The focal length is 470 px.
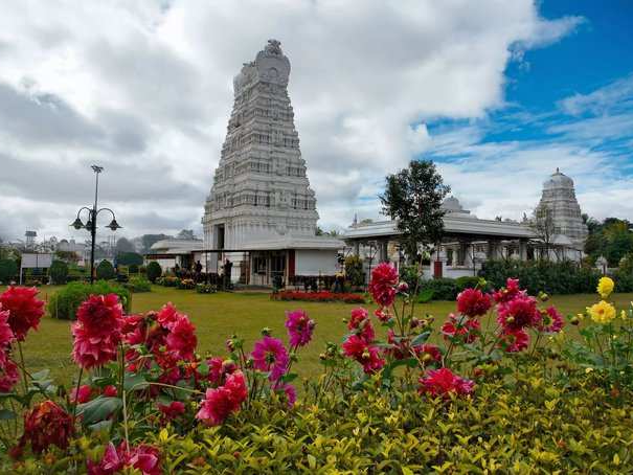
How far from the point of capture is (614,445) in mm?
1915

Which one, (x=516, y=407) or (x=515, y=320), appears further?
(x=515, y=320)

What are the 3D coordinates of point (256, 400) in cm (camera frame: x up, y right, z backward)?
(-81, -30, -231)

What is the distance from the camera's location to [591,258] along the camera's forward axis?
4644 cm

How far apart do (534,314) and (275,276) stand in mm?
21285

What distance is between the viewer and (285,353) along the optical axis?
2.41m

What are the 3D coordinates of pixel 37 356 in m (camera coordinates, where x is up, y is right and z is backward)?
(-1.78, -4.19, -6.89)

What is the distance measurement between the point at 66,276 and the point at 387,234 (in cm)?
1868

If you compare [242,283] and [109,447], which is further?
[242,283]

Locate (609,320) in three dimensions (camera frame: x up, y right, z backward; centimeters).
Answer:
(-57, 200, -323)

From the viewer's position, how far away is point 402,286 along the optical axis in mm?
3012

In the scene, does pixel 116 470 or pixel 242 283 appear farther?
pixel 242 283

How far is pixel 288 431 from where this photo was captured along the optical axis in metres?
1.93

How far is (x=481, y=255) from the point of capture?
41.3 metres

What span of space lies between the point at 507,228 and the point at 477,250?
22.5 m

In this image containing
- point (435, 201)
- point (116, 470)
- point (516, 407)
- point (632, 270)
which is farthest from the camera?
point (632, 270)

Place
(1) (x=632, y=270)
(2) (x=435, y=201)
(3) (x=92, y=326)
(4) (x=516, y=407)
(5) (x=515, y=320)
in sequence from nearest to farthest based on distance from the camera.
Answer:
(3) (x=92, y=326), (4) (x=516, y=407), (5) (x=515, y=320), (2) (x=435, y=201), (1) (x=632, y=270)

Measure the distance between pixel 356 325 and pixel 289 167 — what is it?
29.2 m

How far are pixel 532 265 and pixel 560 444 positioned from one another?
21510 mm

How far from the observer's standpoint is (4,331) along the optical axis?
1.66m

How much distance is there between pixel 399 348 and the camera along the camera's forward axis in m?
2.98

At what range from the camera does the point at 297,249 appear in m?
22.9

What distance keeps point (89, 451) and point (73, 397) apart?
2.72 ft
